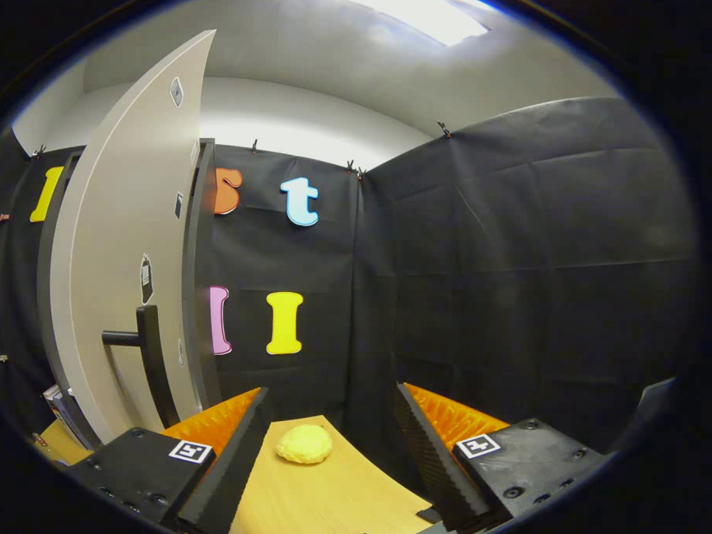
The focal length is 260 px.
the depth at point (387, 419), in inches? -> 32 in.
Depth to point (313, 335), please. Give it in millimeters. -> 955 mm.
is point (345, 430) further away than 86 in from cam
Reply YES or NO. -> NO.
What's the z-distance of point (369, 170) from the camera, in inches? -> 43 in.
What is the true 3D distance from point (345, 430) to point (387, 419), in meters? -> 0.30 m.
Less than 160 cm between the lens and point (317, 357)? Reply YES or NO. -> YES.
